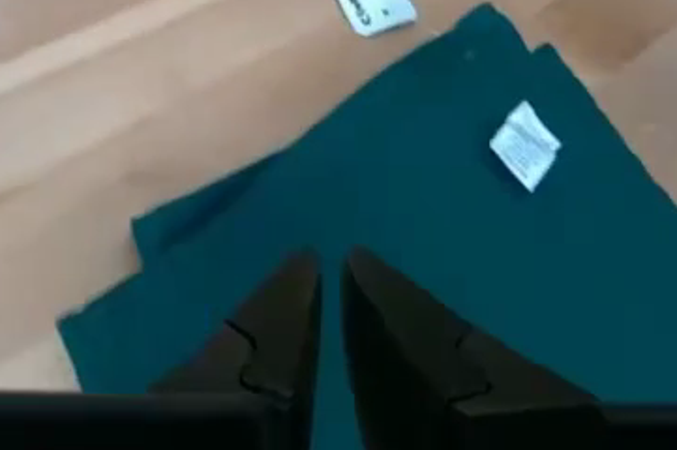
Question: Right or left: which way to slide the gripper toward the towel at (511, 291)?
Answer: Right.

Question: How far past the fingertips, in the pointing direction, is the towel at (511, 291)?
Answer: Around 4.4 in.

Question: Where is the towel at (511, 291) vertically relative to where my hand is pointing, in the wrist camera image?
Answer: 2.9 in down.

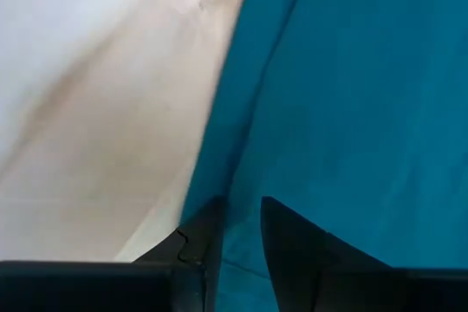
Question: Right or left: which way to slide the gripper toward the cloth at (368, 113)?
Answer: Right.

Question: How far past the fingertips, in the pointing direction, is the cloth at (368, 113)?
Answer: Around 2.1 in.

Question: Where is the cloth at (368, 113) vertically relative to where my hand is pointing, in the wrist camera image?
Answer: 1.1 in up.

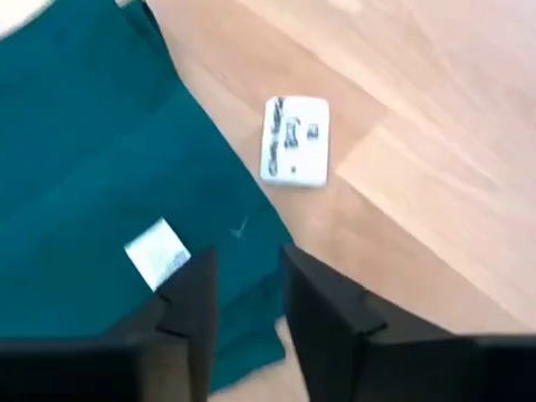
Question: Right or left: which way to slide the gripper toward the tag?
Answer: Left.

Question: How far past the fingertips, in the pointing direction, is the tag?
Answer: Around 2.9 in.

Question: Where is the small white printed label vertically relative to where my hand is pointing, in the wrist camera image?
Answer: 0.6 in up.

